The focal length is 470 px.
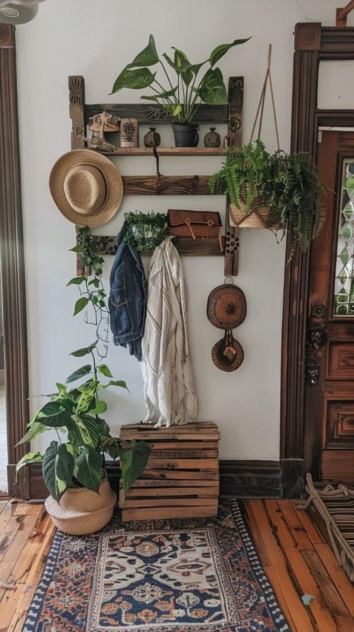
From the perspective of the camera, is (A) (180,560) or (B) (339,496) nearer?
(A) (180,560)

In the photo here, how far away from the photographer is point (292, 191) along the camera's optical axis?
82.0 inches

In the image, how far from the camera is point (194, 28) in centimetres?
244

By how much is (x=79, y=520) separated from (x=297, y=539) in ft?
3.55

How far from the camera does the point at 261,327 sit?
2.66 metres

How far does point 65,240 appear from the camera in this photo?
2.59 meters

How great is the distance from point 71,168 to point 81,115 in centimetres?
28

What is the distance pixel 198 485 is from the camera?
98.1 inches

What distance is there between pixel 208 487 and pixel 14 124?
2.15m

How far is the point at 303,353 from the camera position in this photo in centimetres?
265

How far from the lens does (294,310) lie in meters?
2.62

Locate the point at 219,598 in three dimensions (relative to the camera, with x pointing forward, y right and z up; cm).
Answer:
(194, 17, -115)

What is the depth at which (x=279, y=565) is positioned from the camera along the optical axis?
2154mm

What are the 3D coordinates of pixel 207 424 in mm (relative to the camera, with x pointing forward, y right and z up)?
(2658, 171, -605)

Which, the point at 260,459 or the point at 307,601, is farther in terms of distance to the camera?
the point at 260,459

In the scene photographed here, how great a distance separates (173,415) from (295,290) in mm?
961

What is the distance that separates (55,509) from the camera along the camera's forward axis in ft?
7.68

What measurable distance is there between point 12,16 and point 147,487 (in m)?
2.12

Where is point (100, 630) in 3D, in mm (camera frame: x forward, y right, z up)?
(1775, -287, -1175)

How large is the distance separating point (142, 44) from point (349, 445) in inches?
97.3

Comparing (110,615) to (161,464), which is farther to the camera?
(161,464)
